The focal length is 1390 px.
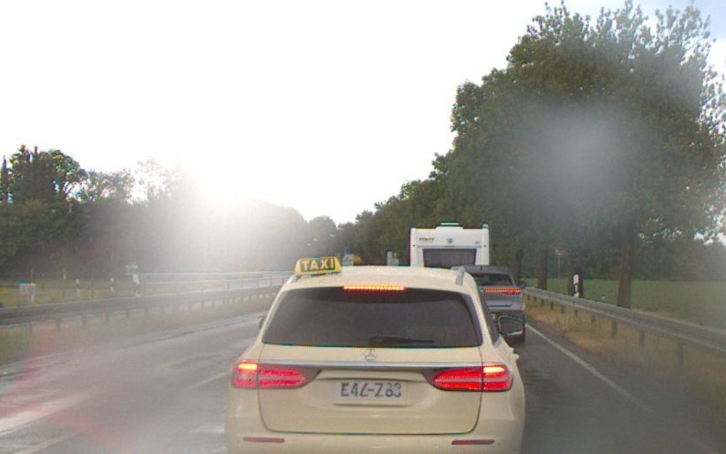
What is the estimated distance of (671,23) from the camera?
52.7m

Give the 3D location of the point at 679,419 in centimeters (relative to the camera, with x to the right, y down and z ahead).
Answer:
(319, 185, 1380)

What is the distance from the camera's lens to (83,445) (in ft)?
39.7

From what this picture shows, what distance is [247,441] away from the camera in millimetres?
7857

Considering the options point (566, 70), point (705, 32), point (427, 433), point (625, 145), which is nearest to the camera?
point (427, 433)

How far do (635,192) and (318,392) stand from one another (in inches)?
1714

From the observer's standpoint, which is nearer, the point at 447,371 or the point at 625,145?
the point at 447,371

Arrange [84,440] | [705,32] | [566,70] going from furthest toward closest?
[566,70] > [705,32] > [84,440]

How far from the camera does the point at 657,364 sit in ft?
65.6

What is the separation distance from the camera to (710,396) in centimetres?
1510

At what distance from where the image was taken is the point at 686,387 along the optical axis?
54.3 ft

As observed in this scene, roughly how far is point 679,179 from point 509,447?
49551mm

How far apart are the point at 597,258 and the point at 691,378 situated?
50.0 metres

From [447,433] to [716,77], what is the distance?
43684mm

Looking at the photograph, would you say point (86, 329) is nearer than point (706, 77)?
Yes

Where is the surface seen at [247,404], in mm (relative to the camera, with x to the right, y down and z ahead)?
(-640, 949, 7884)

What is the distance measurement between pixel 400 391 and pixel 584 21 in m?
47.8

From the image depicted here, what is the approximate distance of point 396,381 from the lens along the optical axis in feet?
25.8

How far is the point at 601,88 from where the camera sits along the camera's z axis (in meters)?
54.8

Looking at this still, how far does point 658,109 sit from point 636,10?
8.13 m

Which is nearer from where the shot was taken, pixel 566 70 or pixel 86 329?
pixel 86 329

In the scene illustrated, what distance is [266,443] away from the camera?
25.6 feet

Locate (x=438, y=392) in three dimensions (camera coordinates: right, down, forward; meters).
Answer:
(0.42, 0.88, 7.79)
